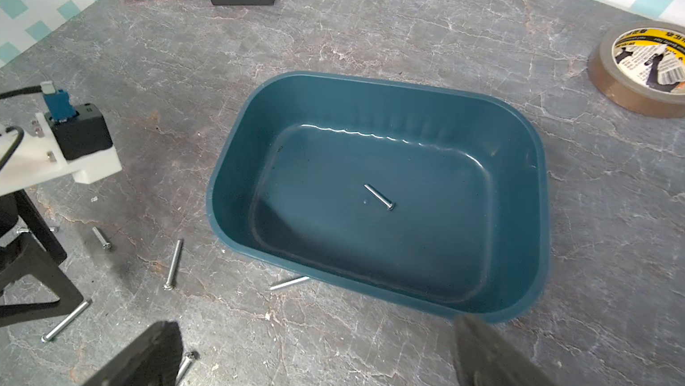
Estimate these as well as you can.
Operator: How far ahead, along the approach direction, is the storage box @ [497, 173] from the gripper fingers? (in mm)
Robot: 180 millimeters ahead.
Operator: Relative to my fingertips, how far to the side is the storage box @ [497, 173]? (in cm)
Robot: Roughly 16.1 centimeters right for the storage box @ [497, 173].
